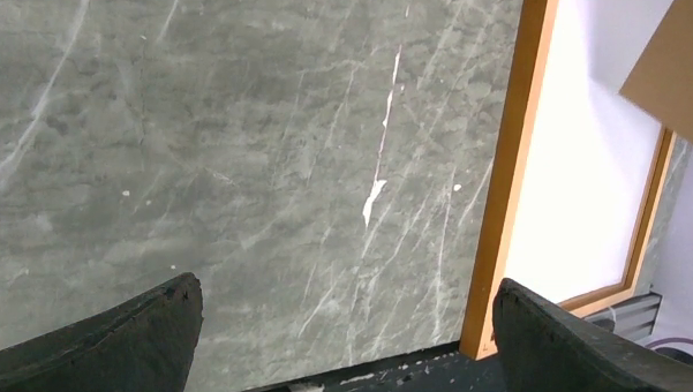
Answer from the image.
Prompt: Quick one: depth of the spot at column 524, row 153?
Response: 0.392 m

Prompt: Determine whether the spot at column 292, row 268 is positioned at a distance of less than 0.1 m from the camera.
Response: no

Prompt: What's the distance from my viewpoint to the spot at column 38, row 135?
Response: 0.202 m

